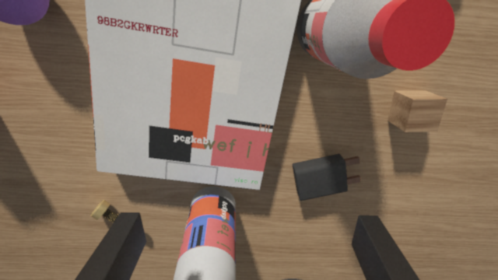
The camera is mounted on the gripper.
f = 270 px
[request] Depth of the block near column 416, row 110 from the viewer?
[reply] 22.2 cm
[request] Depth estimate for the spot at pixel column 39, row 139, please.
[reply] 24.8 cm
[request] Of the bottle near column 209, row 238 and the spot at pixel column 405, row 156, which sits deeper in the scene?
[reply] The spot at pixel column 405, row 156
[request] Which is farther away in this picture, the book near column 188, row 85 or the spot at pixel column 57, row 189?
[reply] The spot at pixel column 57, row 189
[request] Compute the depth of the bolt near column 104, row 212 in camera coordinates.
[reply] 26.9 cm
